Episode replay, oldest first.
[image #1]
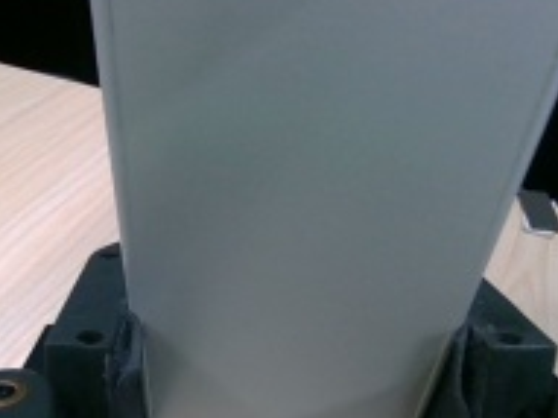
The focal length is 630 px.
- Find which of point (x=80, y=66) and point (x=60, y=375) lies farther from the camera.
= point (x=80, y=66)
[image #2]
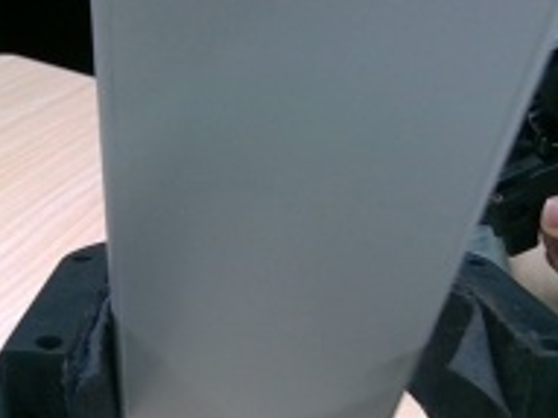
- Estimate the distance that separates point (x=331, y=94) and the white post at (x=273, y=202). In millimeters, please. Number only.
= 14
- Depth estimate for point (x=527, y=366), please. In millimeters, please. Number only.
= 75
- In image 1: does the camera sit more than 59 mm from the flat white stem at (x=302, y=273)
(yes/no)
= Yes
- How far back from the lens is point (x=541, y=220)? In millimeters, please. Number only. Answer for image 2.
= 311
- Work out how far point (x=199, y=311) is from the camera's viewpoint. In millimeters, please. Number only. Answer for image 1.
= 80
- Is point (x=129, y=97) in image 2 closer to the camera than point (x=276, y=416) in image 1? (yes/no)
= Yes
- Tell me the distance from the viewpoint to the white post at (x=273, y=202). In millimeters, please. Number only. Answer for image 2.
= 72
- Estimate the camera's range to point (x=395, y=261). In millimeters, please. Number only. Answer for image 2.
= 77
